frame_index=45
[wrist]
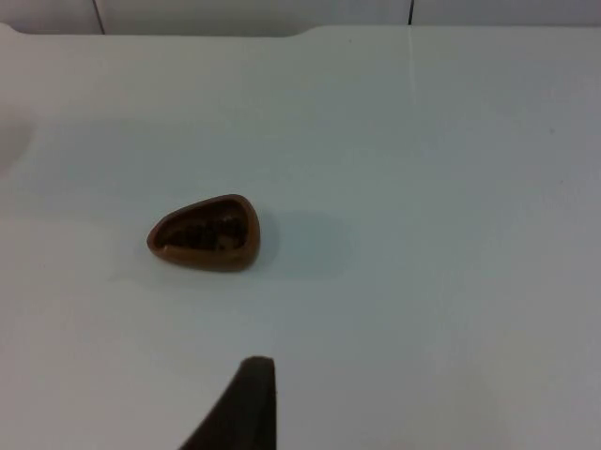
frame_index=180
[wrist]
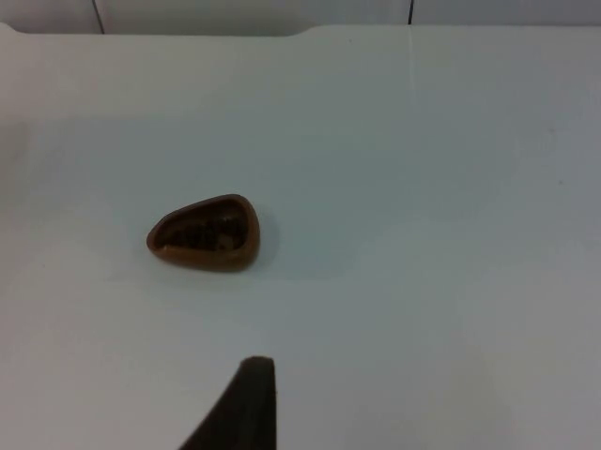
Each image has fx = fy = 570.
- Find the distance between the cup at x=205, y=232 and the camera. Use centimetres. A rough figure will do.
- 50 cm
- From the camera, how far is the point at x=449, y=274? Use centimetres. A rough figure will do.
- 48 cm
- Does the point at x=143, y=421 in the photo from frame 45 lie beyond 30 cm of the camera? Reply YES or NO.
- YES
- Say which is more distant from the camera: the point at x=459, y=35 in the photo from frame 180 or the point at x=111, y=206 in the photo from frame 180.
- the point at x=459, y=35 in the photo from frame 180
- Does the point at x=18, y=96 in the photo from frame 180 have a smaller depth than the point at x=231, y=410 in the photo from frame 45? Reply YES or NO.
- NO
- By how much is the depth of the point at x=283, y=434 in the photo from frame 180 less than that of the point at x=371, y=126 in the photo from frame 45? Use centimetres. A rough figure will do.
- 21 cm
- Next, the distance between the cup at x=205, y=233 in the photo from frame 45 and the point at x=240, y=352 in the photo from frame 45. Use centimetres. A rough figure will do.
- 12 cm
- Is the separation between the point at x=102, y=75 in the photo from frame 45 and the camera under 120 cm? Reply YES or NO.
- YES
